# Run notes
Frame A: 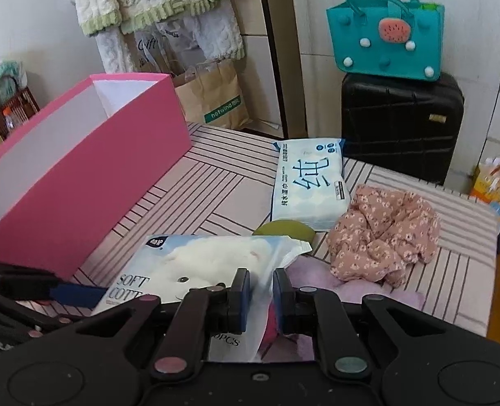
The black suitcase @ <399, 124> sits 0.742 metres from the camera.
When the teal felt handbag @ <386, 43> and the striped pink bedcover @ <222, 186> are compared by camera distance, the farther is the teal felt handbag.
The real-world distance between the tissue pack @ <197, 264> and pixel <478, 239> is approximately 0.257 metres.
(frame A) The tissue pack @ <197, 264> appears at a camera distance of 0.177 metres.
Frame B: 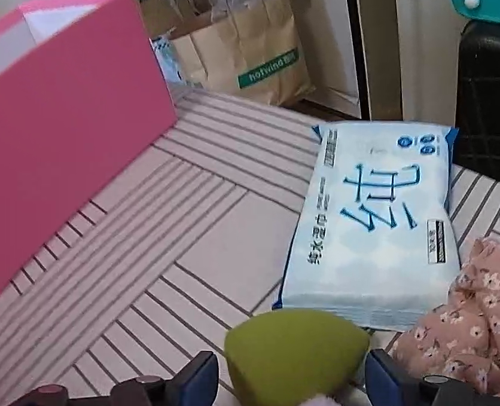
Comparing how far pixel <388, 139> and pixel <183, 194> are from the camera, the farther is pixel <183, 194>.
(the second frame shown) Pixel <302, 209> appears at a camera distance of 0.217 metres.
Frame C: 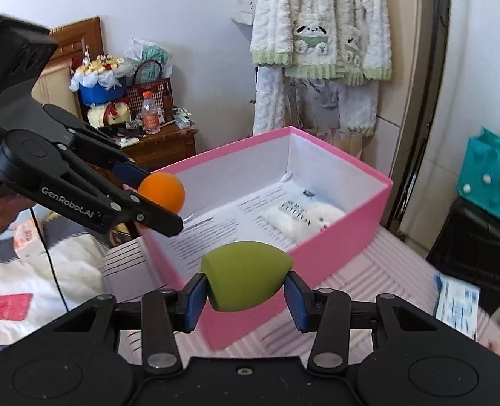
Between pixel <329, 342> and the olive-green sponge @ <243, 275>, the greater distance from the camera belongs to the olive-green sponge @ <243, 275>.
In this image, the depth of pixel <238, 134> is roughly 1.677 metres.
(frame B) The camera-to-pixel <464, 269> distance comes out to 0.140 metres.
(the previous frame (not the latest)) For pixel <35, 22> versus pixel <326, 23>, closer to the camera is pixel <35, 22>.
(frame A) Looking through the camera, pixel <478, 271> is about 0.211 metres away.
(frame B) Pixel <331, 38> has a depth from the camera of 1.221 metres.
